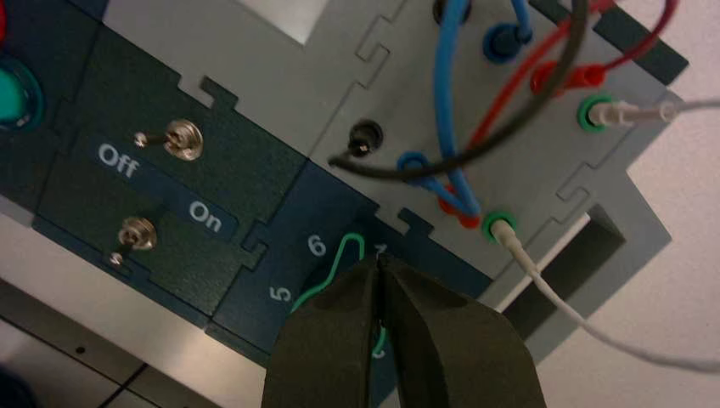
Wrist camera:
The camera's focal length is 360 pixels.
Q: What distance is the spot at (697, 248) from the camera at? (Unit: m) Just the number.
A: 0.202
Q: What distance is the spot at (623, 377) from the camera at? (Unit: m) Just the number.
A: 0.239
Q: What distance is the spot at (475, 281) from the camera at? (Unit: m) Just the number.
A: 0.164
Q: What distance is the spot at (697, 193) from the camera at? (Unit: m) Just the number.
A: 0.175
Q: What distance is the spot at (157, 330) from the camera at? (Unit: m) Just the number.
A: 0.300
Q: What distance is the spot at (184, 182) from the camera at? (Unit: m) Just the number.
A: 0.162
